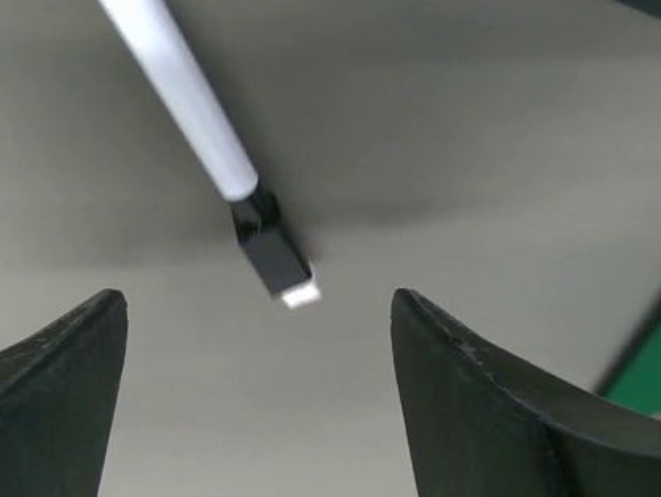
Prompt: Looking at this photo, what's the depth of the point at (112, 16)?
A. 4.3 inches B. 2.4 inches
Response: A

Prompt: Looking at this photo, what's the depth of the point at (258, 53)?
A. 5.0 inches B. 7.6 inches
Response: A

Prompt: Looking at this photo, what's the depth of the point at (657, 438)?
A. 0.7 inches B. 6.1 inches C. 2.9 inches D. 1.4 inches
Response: C

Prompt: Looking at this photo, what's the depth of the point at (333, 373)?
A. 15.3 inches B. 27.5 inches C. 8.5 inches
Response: C

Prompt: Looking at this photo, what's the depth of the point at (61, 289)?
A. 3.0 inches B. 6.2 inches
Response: B

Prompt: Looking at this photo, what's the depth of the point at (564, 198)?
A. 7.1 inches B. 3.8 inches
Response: A

